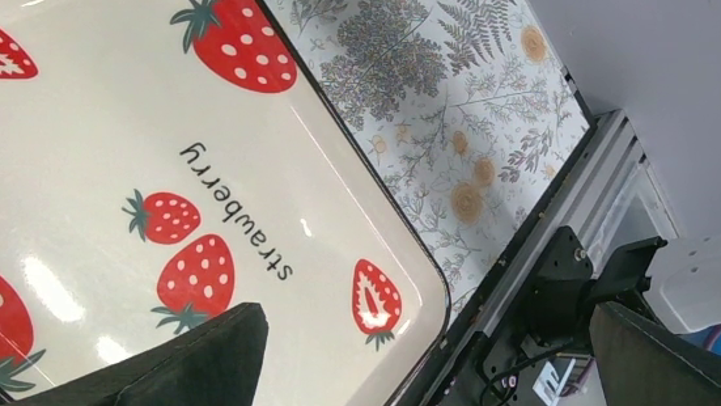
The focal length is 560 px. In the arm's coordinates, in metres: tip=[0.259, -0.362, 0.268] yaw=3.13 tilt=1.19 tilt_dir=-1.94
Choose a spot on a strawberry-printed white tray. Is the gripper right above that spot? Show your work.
Strawberry-printed white tray: at (130, 178)
Going straight down, the gripper lands at: (153, 323)
Error right in the image ≈ -0.021 m
Error up in the image ≈ 0.084 m
Image right, in the arm's axes = (cos(yaw), sin(yaw)) = (cos(3.13), sin(3.13)) = (-1.000, 0.012)
Image up, in the arm's axes = (-sin(yaw), cos(yaw)) = (-0.012, -1.000)
Move = error right · image right + error up · image up = -0.021 · (-1.000, 0.012) + 0.084 · (-0.012, -1.000) = (0.020, -0.084) m
New position = tip + move = (0.259, -0.362) + (0.020, -0.084) = (0.279, -0.446) m
Distance to move = √(0.020² + (-0.084)²) = 0.086 m
Lined up (within 0.02 m)? 0.086 ≥ 0.02, so no
